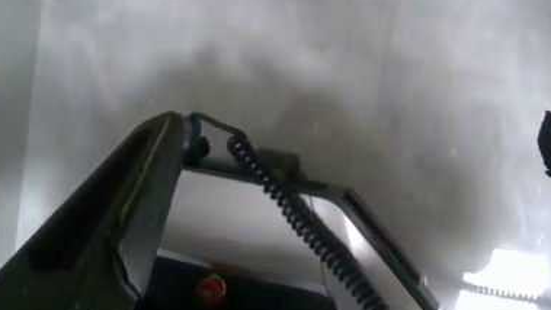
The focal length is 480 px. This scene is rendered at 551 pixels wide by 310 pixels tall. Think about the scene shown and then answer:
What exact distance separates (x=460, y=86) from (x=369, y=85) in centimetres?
12.4

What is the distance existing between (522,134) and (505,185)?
7.3 centimetres

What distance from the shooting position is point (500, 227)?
62.8 centimetres

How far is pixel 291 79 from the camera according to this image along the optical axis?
0.69 m

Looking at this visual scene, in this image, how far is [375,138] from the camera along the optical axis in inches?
26.28

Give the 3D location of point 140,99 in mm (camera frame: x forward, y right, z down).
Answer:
(787, -212, -89)

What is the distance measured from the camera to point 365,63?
661mm

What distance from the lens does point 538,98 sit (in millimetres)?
600

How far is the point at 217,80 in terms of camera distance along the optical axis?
0.73 meters

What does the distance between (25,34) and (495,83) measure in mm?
702

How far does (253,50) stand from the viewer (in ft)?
2.33

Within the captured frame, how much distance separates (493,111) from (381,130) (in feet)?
0.51

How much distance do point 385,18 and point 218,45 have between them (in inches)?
9.95

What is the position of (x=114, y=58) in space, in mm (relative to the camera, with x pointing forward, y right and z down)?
(790, -255, -154)

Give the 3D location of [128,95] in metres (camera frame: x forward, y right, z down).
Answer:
(0.791, -0.232, -0.096)

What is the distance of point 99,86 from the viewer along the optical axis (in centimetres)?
80.3

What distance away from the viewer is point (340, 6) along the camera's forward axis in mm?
665

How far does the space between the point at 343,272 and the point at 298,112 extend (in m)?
0.31
